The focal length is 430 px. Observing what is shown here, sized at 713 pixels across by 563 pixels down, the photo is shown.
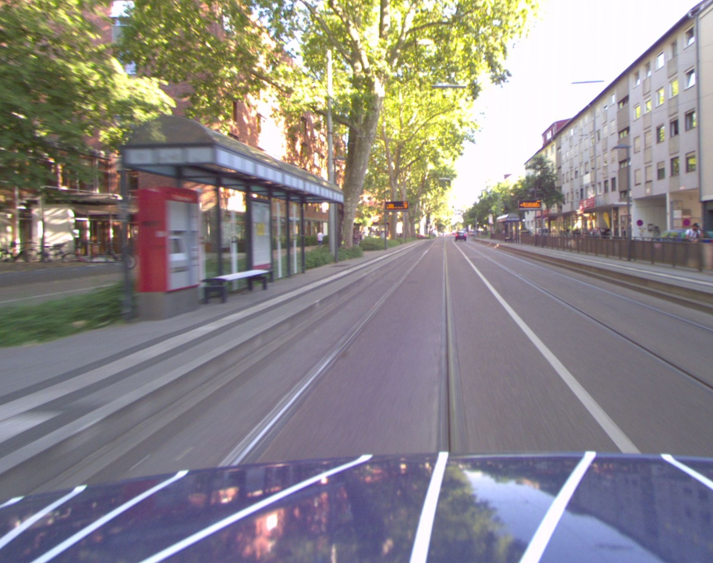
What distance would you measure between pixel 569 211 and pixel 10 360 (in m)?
51.3

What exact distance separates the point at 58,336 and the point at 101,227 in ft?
96.4

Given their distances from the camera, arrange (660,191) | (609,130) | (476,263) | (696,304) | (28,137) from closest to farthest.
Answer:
1. (696,304)
2. (28,137)
3. (476,263)
4. (660,191)
5. (609,130)

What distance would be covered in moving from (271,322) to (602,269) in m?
10.8

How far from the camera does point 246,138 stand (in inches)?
1476

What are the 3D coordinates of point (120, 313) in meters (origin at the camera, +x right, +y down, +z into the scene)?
(-3.70, 0.46, 8.17)

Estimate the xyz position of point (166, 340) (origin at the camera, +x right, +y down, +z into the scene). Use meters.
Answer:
(-2.36, 0.73, 6.42)

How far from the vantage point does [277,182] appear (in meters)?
8.80

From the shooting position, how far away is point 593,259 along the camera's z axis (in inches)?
676

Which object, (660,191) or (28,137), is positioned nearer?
(28,137)

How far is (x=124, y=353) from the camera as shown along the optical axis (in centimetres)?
590

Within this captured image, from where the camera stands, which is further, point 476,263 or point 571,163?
point 571,163

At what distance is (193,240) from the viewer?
7774mm

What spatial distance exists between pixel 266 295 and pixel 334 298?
1.89m

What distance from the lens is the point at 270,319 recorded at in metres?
7.45

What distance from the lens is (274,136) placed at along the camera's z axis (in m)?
43.1

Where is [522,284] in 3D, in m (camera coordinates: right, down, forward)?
(5.13, 0.11, 12.56)

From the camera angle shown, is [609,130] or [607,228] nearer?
[609,130]

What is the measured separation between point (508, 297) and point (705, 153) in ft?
74.3

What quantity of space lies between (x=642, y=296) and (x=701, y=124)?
21.9 metres

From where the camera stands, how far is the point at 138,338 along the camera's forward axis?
6.83 metres

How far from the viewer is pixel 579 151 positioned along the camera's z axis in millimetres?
46797

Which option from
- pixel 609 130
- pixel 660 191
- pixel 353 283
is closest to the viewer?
pixel 353 283
